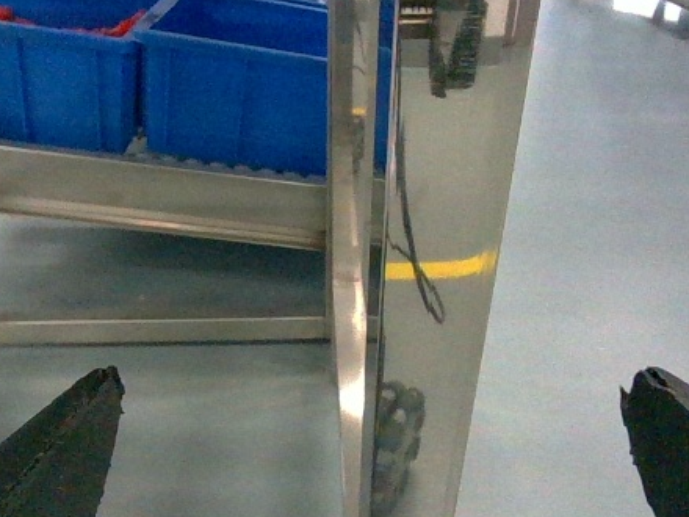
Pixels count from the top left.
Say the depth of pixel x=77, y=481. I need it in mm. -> 87
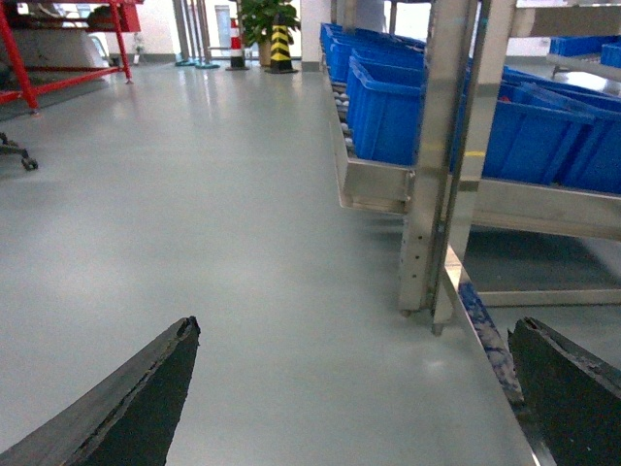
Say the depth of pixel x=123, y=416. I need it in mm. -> 72
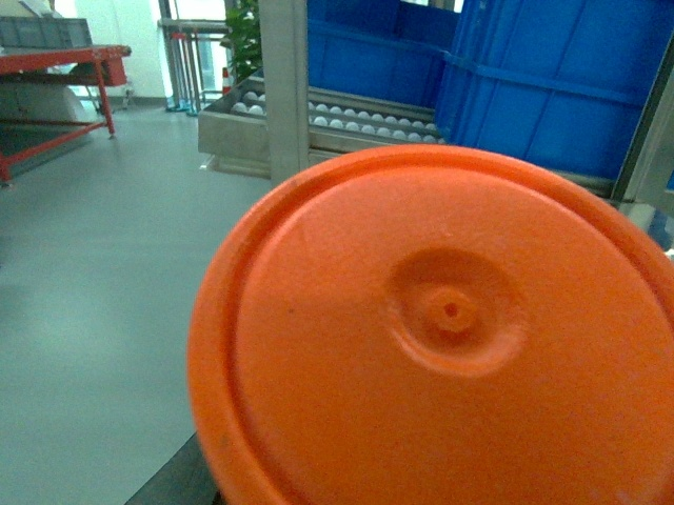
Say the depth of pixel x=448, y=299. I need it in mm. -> 71
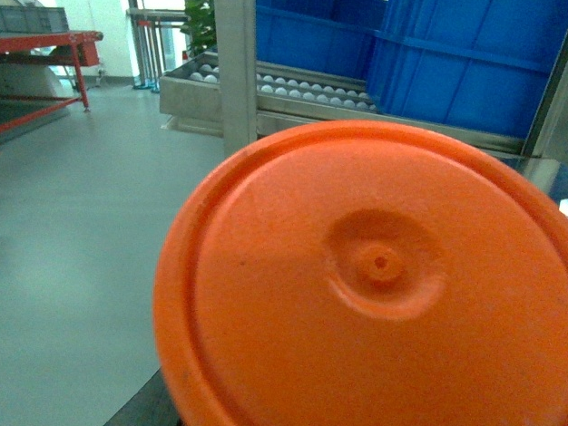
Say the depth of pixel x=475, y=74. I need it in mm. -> 756
